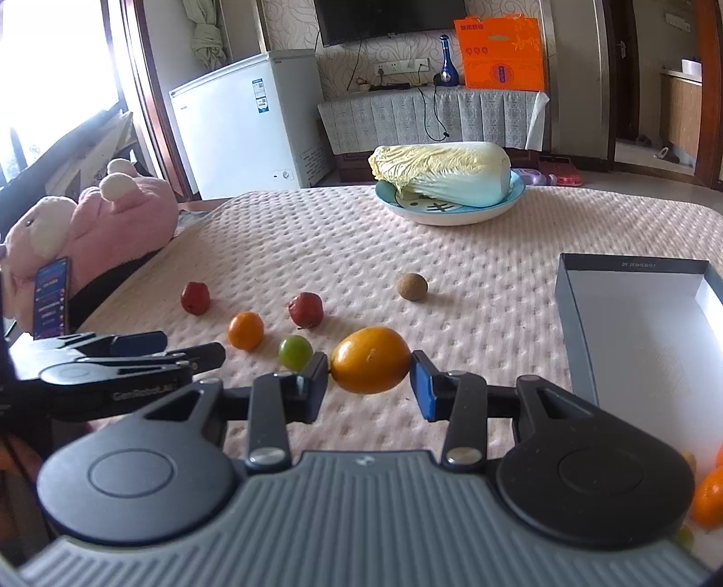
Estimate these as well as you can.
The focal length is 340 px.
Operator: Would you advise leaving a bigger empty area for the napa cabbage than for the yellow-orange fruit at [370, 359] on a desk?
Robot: Yes
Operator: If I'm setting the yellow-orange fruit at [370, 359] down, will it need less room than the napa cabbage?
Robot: Yes
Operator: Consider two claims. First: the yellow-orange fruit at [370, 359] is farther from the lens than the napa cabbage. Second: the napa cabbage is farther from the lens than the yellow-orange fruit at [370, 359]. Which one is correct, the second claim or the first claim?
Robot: The second claim
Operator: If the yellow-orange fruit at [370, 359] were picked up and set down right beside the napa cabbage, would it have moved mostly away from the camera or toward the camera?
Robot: Away from the camera
